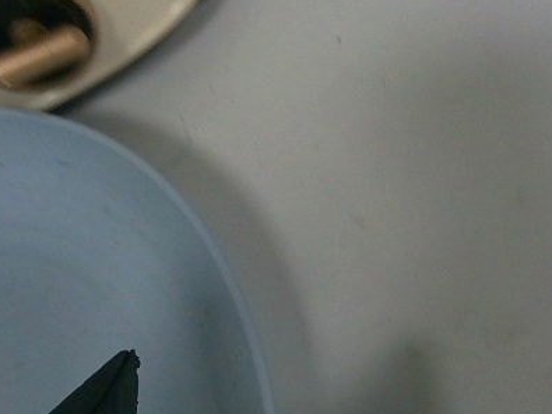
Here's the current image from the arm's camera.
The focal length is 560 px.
Laterally, the blue plate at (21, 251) lies away from the gripper tips by 3.8 in to the left.
Projected onto the approach axis, the distance from the fingertips to the blue plate comes to 2.9 in.
